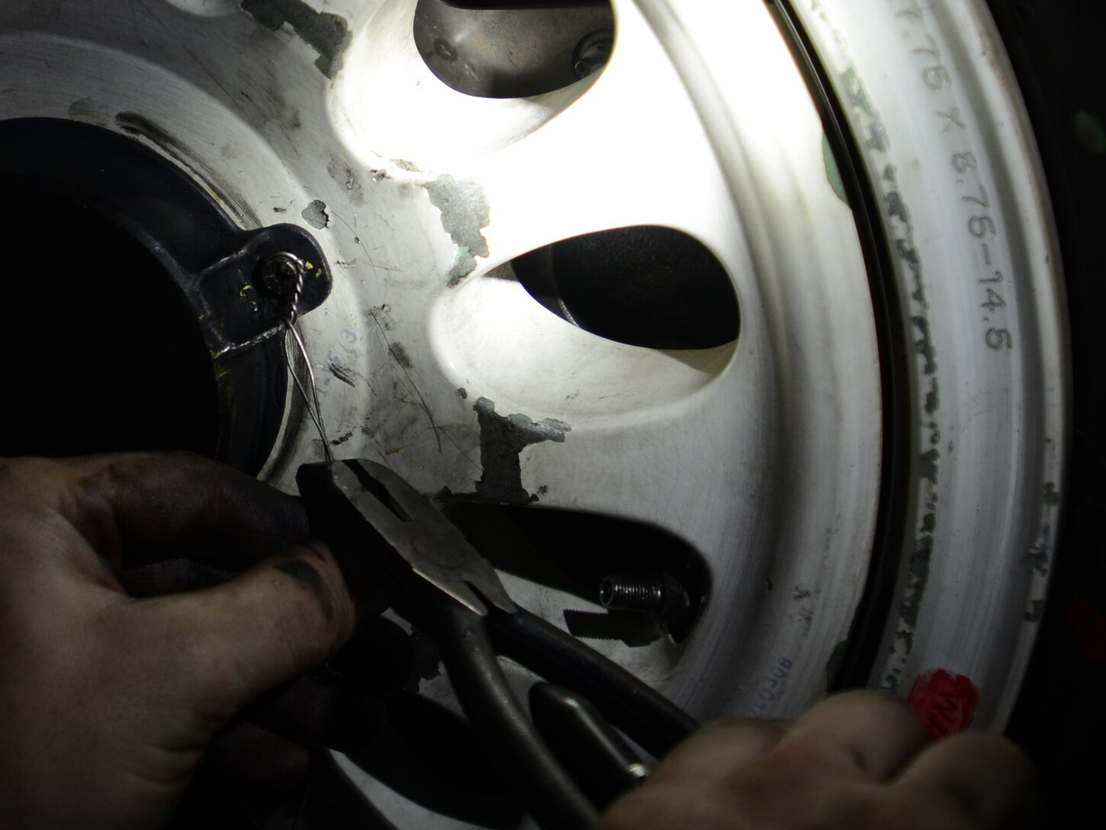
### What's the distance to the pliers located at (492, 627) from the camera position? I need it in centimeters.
Approx. 20.4 centimeters.

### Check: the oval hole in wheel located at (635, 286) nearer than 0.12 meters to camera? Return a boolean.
False

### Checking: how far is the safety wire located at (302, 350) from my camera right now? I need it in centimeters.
Approx. 23.4 centimeters.

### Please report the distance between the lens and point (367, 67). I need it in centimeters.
Approx. 22.6 centimeters.

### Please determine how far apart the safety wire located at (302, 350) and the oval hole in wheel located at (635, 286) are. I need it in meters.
Approx. 0.081 meters.

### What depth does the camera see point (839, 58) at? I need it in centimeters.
Approx. 19.8 centimeters.

